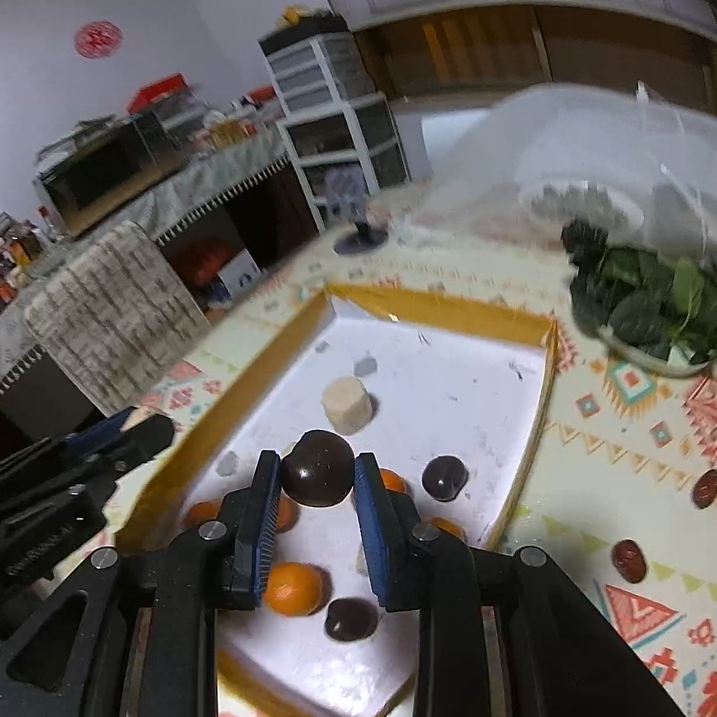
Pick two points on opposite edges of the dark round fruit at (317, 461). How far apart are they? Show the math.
True size ≈ 2.7 cm
Endpoints: (316, 507), (319, 429)
Apparent size = √((319 − 316)² + (507 − 429)²) = 78 px
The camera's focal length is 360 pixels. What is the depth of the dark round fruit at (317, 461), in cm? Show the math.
Depth = focal length × true size ÷ apparent size = 360 × 2.7 ÷ 78 = 12.5 cm
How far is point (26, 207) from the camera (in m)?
1.08
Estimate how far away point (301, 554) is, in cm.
21.8
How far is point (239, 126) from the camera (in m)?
1.26
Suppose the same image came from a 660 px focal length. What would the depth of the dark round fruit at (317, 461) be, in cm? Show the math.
Depth = focal length × true size ÷ apparent size = 660 × 2.7 ÷ 78 = 22.8 cm
